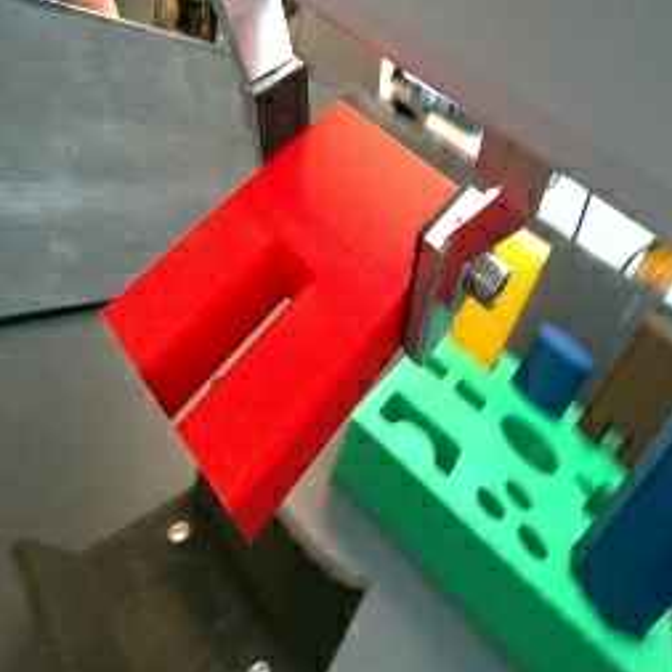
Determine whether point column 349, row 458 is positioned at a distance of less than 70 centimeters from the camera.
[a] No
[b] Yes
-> b
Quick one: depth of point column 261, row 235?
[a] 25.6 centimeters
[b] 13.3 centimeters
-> b
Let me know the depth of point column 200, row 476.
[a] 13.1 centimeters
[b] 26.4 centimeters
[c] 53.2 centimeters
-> b
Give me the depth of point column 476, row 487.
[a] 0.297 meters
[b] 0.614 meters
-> a
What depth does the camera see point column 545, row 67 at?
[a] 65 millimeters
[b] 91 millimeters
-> a
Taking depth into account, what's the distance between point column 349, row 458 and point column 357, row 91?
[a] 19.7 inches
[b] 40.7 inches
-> a
